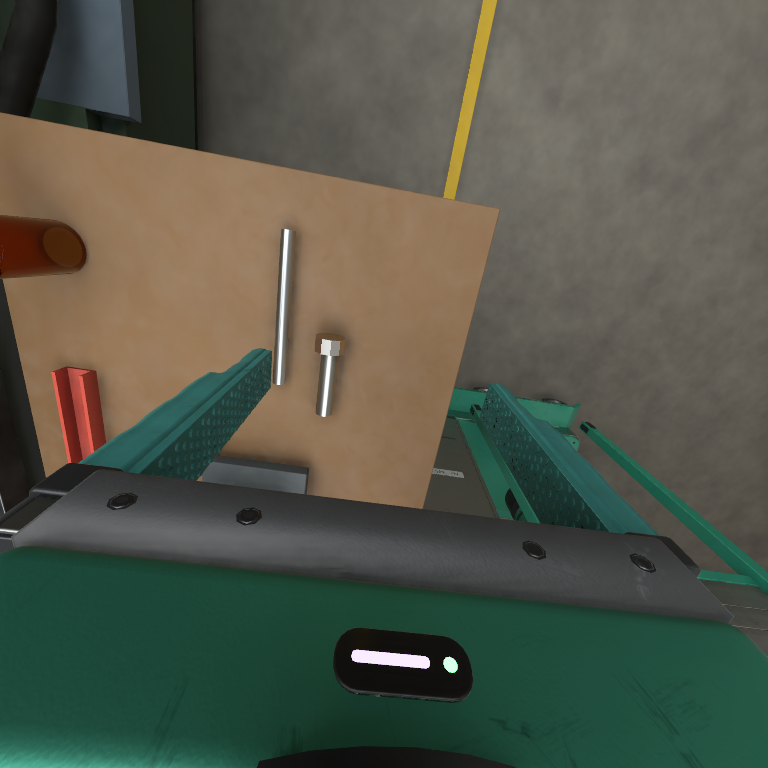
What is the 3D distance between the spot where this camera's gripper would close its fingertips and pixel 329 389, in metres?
0.232

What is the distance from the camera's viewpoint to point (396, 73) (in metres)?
1.043

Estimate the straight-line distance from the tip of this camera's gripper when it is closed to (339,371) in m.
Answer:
0.242

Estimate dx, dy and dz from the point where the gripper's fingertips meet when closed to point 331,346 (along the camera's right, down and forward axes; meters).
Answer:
(-0.058, -0.044, 0.187)

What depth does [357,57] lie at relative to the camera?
3.376ft

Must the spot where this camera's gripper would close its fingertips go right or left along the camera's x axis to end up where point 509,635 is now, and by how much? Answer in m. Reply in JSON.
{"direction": "right", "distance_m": 0.022}

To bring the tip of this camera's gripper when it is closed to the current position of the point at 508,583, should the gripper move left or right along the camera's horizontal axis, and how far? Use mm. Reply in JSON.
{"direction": "right", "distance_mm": 25}

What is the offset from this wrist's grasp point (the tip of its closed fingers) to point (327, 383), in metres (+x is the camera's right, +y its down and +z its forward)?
(-0.067, -0.001, 0.218)

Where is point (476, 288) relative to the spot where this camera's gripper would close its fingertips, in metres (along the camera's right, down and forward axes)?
(0.112, -0.113, 0.200)

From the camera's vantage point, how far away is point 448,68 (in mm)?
1040

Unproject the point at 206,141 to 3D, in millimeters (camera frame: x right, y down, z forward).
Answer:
(-565, -772, 1102)

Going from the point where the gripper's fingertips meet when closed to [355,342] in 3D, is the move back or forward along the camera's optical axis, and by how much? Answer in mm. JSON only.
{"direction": "forward", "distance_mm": 222}

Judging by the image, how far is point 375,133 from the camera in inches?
43.21

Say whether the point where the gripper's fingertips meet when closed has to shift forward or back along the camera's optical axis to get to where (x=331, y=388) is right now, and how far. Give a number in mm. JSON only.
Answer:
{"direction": "forward", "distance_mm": 224}

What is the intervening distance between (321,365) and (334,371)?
0.017 metres

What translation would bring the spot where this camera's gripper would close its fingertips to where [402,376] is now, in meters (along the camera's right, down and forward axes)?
(0.026, -0.011, 0.239)

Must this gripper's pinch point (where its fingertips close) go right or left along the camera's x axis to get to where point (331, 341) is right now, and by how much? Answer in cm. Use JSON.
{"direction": "left", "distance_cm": 5.7}

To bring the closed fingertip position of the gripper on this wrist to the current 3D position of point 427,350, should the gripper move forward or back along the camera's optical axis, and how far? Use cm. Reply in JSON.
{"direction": "forward", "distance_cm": 22.6}

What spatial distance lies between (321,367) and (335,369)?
0.017 meters

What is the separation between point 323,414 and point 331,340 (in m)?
0.102
